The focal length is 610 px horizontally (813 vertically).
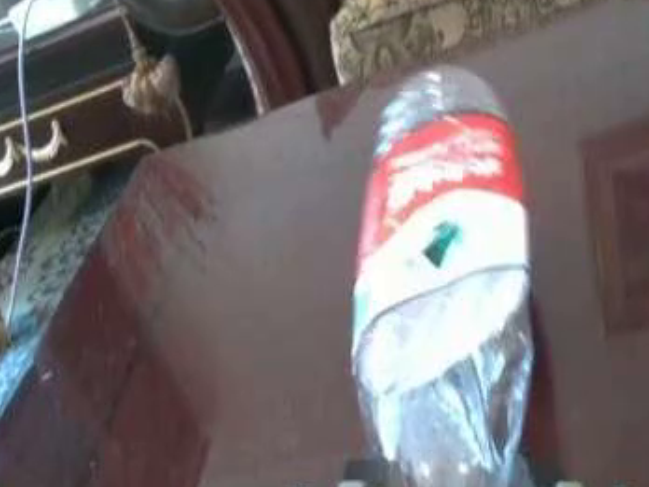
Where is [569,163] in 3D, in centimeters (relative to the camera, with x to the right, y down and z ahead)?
(15.0, -3.7, 35.4)

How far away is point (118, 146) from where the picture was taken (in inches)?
48.45

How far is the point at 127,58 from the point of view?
3.681 ft

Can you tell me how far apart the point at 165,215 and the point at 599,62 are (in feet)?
1.136

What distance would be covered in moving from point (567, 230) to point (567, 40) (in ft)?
0.606

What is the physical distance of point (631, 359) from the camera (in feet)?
0.815

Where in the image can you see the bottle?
(442, 292)

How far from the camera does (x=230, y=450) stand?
31.2 centimetres

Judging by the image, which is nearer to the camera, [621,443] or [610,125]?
[621,443]

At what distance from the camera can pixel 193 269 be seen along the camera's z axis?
442mm

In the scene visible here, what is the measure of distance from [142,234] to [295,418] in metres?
0.241

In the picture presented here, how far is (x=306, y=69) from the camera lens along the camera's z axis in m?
0.979

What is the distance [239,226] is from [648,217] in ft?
0.919

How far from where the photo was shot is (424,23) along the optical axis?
0.860 metres

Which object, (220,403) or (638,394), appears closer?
(638,394)

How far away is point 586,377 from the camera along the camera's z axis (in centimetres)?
25.1

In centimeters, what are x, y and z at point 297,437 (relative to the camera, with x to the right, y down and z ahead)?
(-1.2, 7.2, 30.0)

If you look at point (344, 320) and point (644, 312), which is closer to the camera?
point (644, 312)
